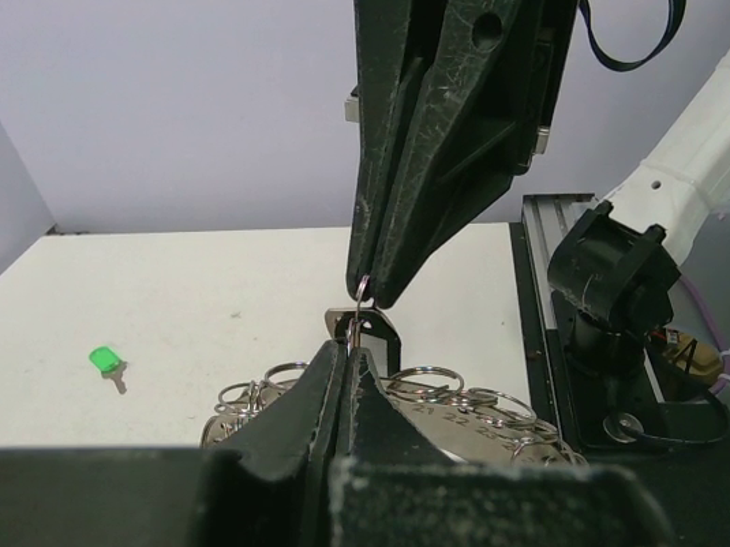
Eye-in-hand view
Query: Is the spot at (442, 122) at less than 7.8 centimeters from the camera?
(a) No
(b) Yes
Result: a
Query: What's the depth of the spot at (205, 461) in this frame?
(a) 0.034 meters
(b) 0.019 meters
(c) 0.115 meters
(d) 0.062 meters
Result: a
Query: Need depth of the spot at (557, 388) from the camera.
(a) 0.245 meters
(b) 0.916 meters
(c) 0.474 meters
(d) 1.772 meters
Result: c
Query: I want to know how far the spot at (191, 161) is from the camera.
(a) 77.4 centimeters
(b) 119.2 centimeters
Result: a
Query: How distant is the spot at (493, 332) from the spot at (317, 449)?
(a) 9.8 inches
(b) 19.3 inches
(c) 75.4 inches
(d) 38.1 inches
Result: b
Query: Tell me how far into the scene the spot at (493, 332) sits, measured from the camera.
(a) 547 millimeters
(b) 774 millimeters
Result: a
